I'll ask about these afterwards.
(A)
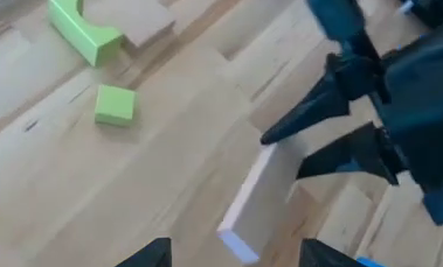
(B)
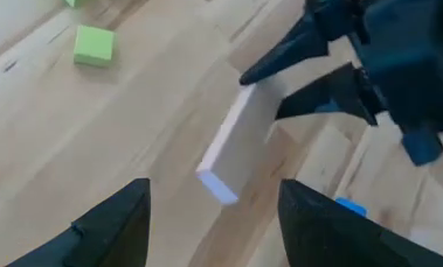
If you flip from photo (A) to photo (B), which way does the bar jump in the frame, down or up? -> Up
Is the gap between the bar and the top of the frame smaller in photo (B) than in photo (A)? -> Yes
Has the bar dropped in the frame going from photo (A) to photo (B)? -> No
